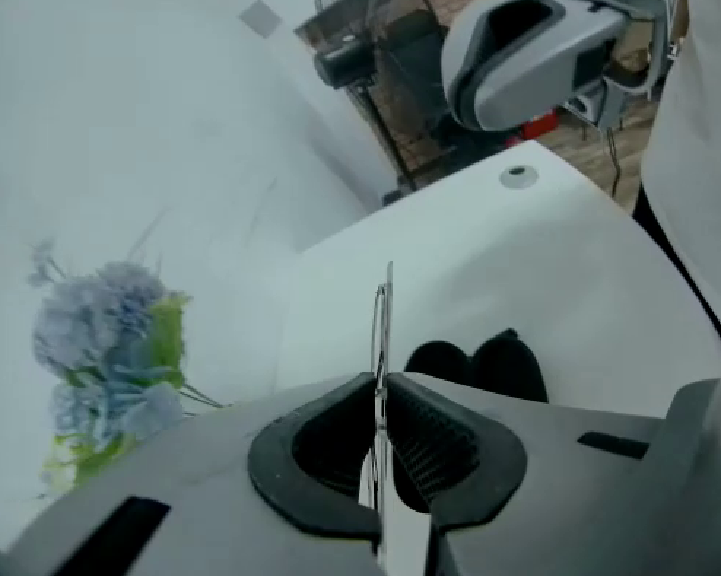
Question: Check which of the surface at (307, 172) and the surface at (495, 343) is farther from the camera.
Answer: the surface at (307, 172)

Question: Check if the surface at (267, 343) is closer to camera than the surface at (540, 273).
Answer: no

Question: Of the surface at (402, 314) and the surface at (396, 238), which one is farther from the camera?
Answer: the surface at (396, 238)

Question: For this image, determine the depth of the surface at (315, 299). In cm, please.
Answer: about 39.4 cm

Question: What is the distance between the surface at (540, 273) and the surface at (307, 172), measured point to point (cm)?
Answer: about 70.0 cm

